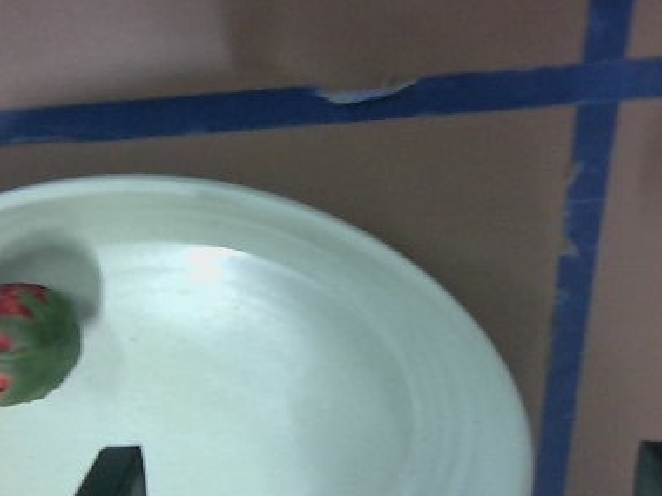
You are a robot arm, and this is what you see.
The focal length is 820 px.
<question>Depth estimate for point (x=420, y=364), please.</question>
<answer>about 0.216 m</answer>
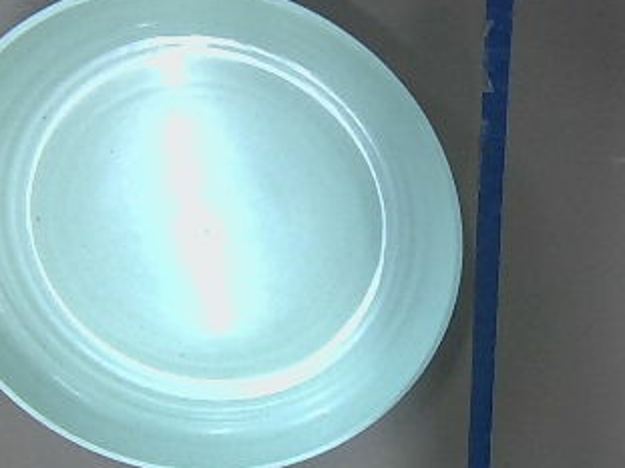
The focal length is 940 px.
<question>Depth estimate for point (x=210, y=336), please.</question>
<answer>about 0.386 m</answer>
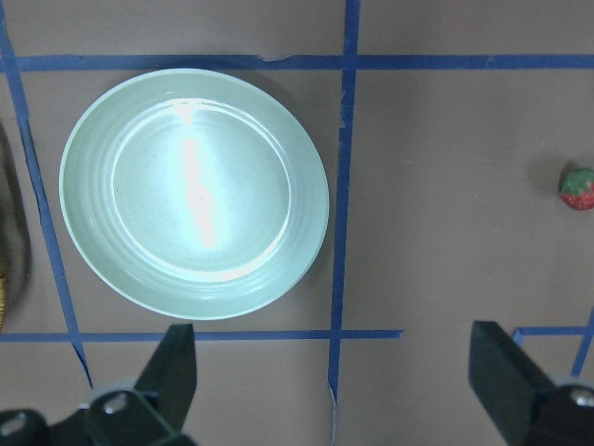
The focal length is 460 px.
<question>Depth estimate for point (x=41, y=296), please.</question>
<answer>about 0.398 m</answer>
